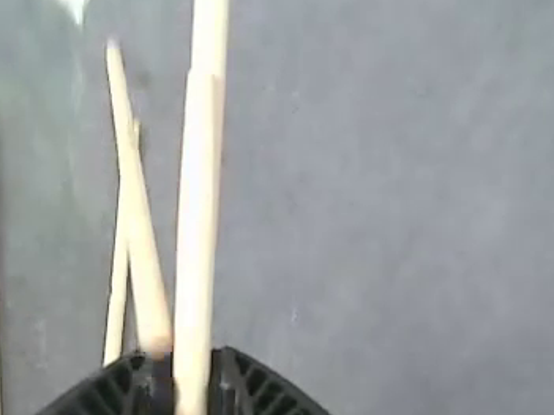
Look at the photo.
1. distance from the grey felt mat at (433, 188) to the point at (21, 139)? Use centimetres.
Roughly 16.1 centimetres
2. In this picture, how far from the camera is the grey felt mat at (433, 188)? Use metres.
Roughly 0.291 metres
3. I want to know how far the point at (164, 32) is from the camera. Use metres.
Roughly 0.285 metres
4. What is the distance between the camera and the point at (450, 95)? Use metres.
Roughly 0.302 metres
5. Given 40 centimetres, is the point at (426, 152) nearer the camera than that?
Yes
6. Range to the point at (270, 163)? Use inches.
Roughly 11.1 inches
